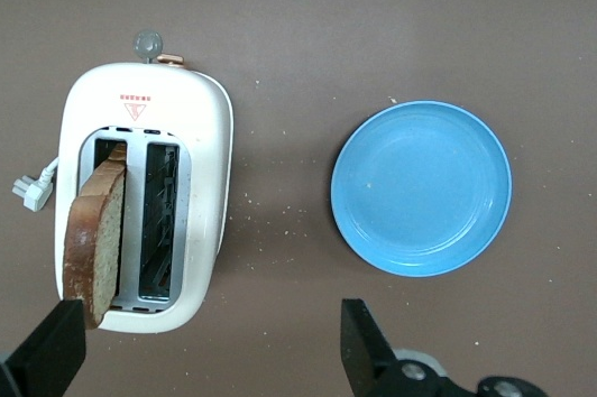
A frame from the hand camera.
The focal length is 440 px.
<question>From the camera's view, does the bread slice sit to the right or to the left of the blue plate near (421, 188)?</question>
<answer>left</answer>
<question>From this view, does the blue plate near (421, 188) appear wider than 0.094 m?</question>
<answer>Yes</answer>
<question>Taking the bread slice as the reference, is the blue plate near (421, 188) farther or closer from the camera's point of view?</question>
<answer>farther</answer>
